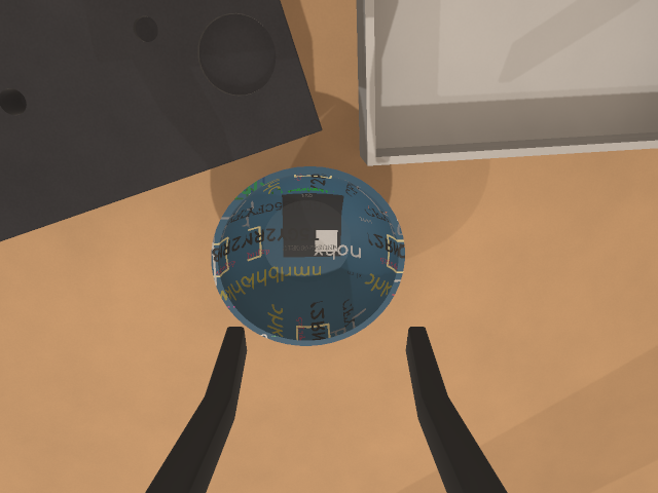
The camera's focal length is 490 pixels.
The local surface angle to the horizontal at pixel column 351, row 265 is 42 degrees.
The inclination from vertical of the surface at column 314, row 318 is 35 degrees.
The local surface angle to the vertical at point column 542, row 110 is 90 degrees.
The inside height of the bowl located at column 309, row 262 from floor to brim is 2.4 cm.
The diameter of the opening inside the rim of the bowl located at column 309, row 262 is 7.7 cm.
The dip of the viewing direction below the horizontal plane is 69 degrees.
